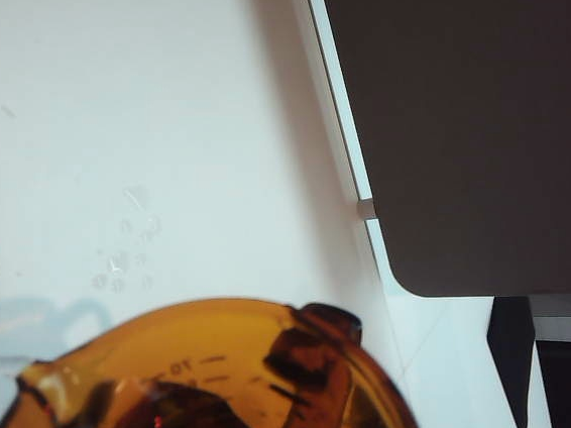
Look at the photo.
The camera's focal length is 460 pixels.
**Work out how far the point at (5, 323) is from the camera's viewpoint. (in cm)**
About 21.1 centimetres from the camera.

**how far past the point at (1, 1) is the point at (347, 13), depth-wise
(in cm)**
About 21.4 centimetres further away.

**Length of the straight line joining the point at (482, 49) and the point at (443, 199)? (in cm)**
It comes to 13.4 centimetres.

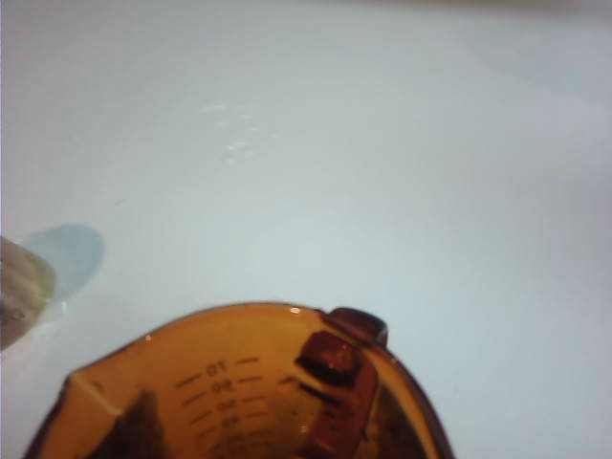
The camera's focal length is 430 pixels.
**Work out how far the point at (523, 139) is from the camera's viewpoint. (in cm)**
About 21.8 centimetres from the camera.

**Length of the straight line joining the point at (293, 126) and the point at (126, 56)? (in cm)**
It comes to 16.0 centimetres.

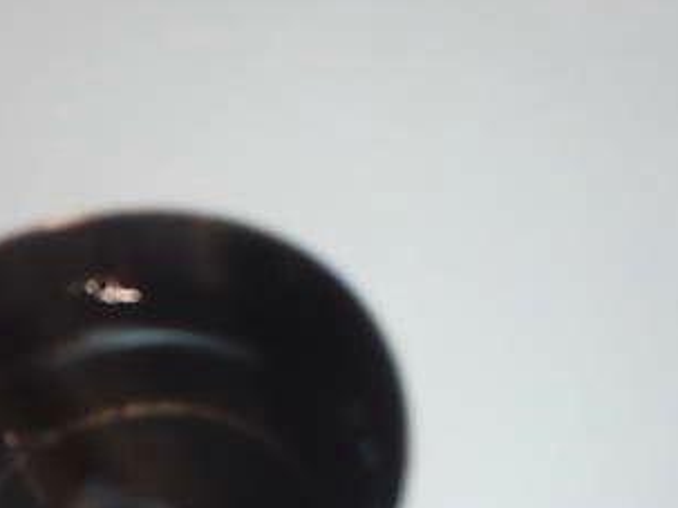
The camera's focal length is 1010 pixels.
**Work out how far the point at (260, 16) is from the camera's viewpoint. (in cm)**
About 32.4 centimetres from the camera.

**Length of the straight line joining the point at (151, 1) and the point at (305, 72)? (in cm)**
It comes to 7.0 centimetres.

